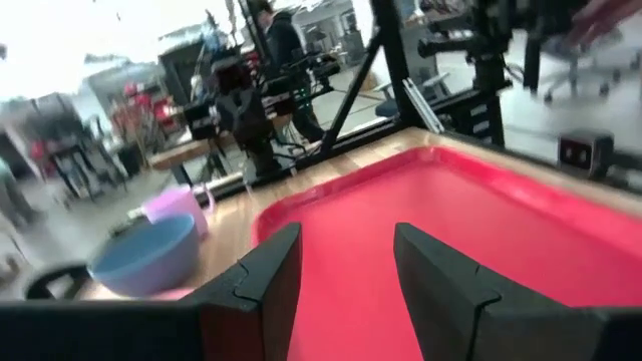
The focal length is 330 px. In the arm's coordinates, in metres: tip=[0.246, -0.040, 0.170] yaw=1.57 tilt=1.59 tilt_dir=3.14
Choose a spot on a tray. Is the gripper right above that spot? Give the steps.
Tray: pixel (471, 236)
Going straight down, the gripper lands: below the image
Offset right in the image ≈ 0.110 m
Offset up in the image ≈ 0.229 m
Image right, in the arm's axes = (cos(yaw), sin(yaw)) = (cos(1.57), sin(1.57)) = (0.001, 1.000)
Image up, in the arm's axes = (-sin(yaw), cos(yaw)) = (-1.000, 0.001)
Move = offset right · image right + offset up · image up = 0.110 · (0.001, 1.000) + 0.229 · (-1.000, 0.001) = (-0.229, 0.110) m
Goal = tip + move = (0.246, -0.040) + (-0.229, 0.110) = (0.017, 0.070) m
Distance to move = √((-0.229)² + 0.110²) = 0.254 m
Lined up (within 0.02 m)? 0.254 ≥ 0.02, so no
